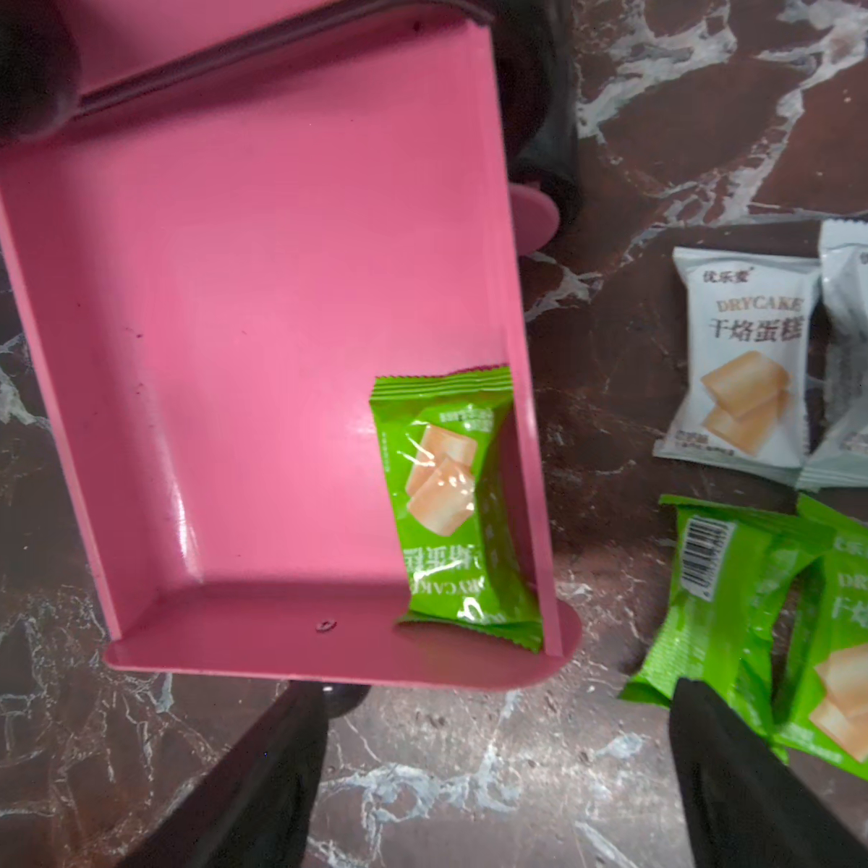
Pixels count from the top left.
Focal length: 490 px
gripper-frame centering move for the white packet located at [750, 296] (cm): 8.9 to the right; 5.0 up
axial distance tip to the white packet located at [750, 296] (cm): 11.1
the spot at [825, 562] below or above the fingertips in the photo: above
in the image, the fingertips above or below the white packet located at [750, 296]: below
